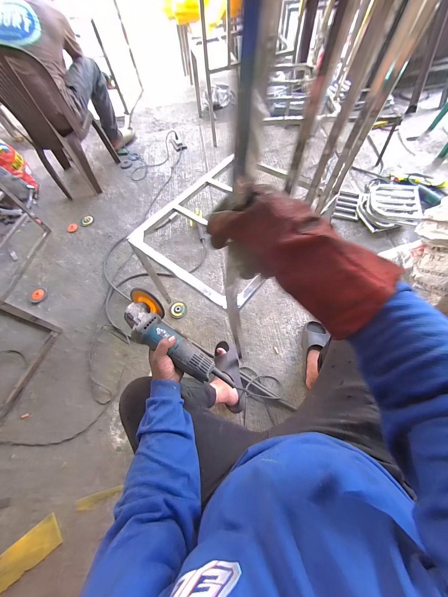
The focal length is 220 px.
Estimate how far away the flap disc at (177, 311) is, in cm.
117.8
